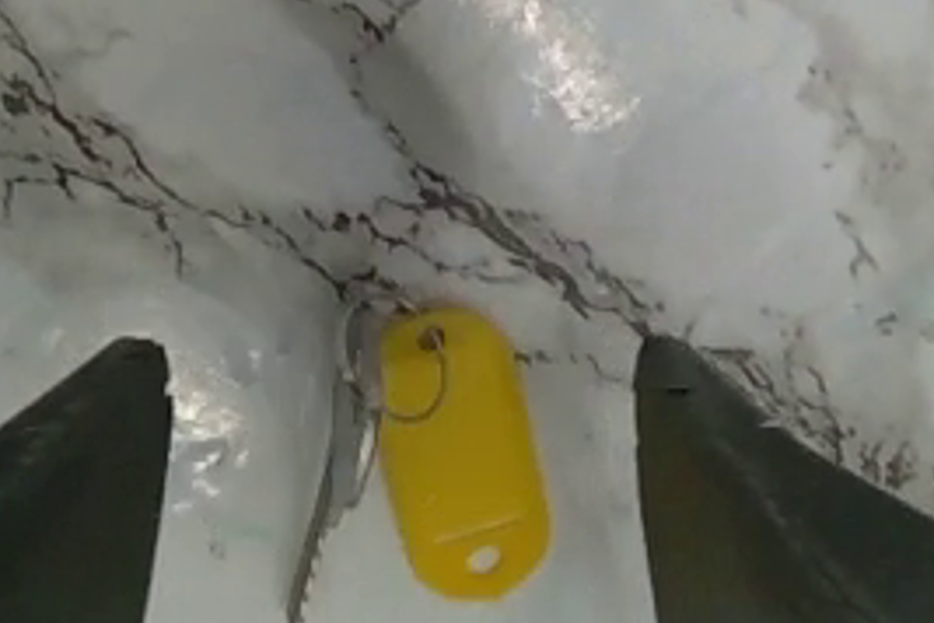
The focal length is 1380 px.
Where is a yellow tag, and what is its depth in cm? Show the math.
Location: (456, 442)
Edge pixels: (426, 309), (487, 596)
Size in pixels = sqrt((487 - 426)^2 + (596 - 309)^2) = 293 px
True size ≈ 4.4 cm
Depth = focal length * true size / size in pixels = 1380 * 4.4 / 293 = 20.7 cm
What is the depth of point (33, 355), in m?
0.184
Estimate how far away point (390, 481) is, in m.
0.195
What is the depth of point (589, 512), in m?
0.210
